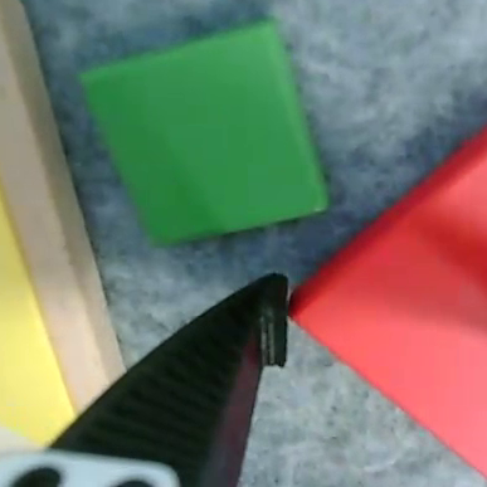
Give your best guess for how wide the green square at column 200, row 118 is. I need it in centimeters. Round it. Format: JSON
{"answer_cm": 3}
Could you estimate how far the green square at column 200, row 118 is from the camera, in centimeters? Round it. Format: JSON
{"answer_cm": 10}
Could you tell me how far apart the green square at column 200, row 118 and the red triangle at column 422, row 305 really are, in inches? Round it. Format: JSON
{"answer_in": 2}
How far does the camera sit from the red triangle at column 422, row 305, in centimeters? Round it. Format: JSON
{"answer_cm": 11}
